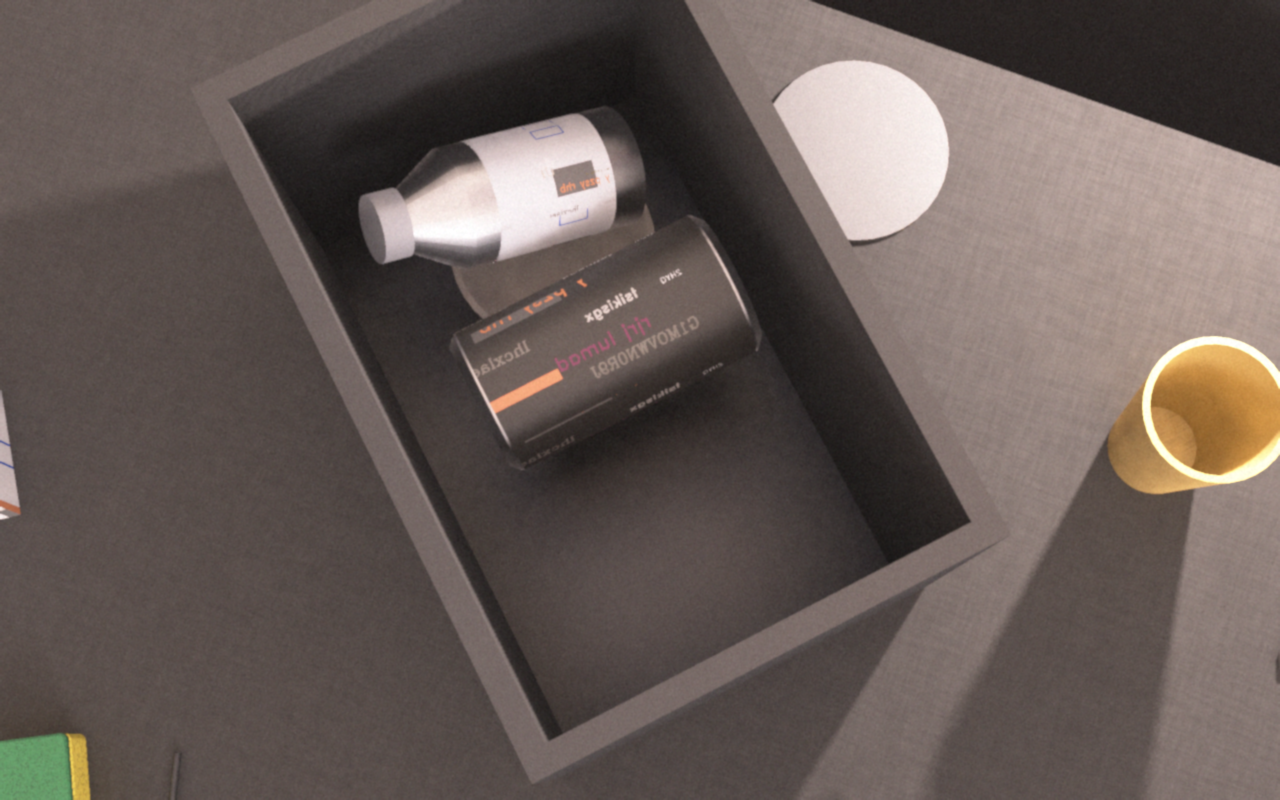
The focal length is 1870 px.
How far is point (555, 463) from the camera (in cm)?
92.2
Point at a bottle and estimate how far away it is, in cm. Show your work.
Position in the image: (511, 193)
Edges: (362, 230), (641, 161)
Size in pixels = √((641 - 362)² + (230 - 161)²) = 287 px
Physical size ≈ 12.5 cm
Distance = focal length × physical size / size in pixels = 1870 × 12.5 / 287 = 81.4 cm
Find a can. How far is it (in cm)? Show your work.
Position in the image: (607, 341)
Edges: (479, 406), (737, 275)
Size in pixels = √((737 - 479)² + (406 - 275)²) = 289 px
Physical size ≈ 12.1 cm
Distance = focal length × physical size / size in pixels = 1870 × 12.1 / 289 = 78.3 cm
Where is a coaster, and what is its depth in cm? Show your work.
Position in the image: (867, 144)
Edges: (831, 63), (917, 218)
Size in pixels = √((917 - 831)² + (218 - 63)²) = 177 px
Physical size ≈ 9.2 cm
Distance = focal length × physical size / size in pixels = 1870 × 9.2 / 177 = 97.2 cm
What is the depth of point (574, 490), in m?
0.92
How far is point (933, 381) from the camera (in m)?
0.93
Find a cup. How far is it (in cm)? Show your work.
Position in the image: (1199, 419)
Edges: (1194, 340), (1194, 487)
Size in pixels = 487 - 340 = 147 px
Physical size ≈ 6.6 cm
Distance = focal length × physical size / size in pixels = 1870 × 6.6 / 147 = 84.0 cm
